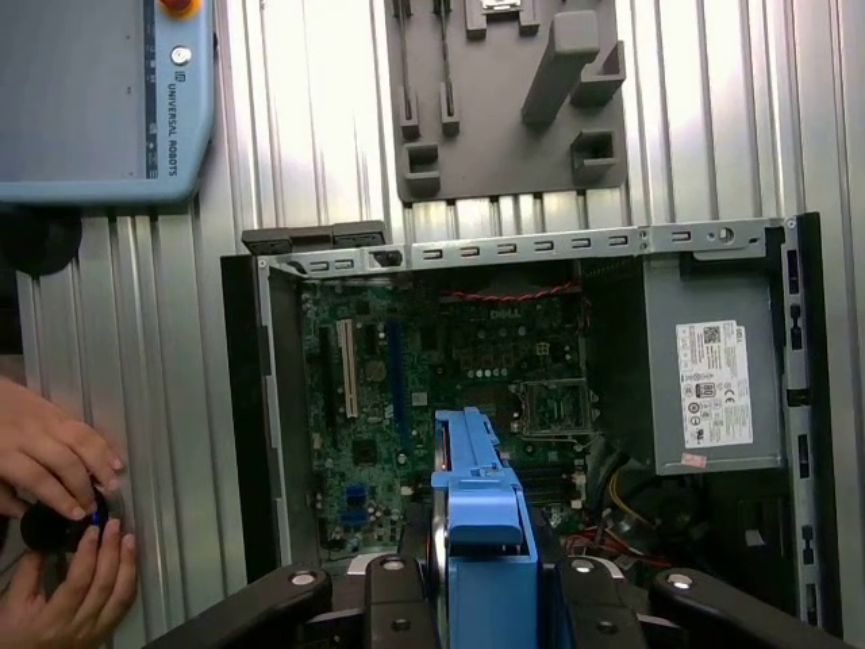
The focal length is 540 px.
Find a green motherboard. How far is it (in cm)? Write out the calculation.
Pixel: (398, 352)
Edges: (309, 422), (591, 402)
Apparent size = √((591 - 309)² + (422 - 402)²) = 283 px
Physical size ≈ 24.8 cm
Distance from the camera = focal length × physical size / apparent size = 540 × 24.8 / 283 = 47.3 cm
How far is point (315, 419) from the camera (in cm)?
47.8
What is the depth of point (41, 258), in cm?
49.3
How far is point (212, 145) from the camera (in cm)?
49.6
